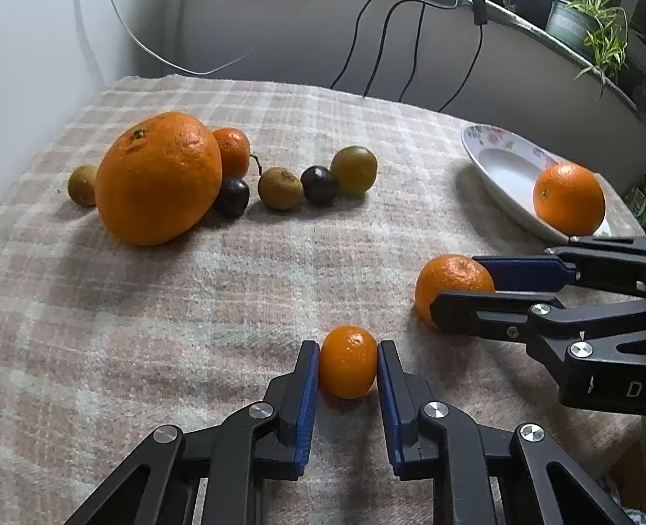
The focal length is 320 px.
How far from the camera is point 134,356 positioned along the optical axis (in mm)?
115

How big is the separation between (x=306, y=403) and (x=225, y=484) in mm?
37

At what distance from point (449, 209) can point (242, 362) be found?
18.4 centimetres

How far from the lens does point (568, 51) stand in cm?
36.3

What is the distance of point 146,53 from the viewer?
35.4cm

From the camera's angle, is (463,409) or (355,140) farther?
(355,140)

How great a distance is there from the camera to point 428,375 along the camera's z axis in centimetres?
13.3

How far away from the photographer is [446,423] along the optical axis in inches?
2.74

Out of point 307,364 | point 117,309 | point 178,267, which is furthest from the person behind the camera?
point 178,267

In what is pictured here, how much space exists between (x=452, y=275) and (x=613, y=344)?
8.2cm

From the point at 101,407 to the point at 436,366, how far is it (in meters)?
0.152

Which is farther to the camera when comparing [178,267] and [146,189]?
[178,267]

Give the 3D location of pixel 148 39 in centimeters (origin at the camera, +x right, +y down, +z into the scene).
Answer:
(-27.7, -34.0, 34.2)

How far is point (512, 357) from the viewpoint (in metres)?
0.146

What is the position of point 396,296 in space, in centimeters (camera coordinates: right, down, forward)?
(3.8, 1.8, 16.1)

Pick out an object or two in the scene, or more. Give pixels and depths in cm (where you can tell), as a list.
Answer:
- small mandarin [347,369]: 11.0 cm
- medium mandarin [450,280]: 13.4 cm
- checked blanket [199,313]: 13.6 cm
- potted plant [585,19]

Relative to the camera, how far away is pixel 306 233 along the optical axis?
180 millimetres

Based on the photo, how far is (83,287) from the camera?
12.9cm
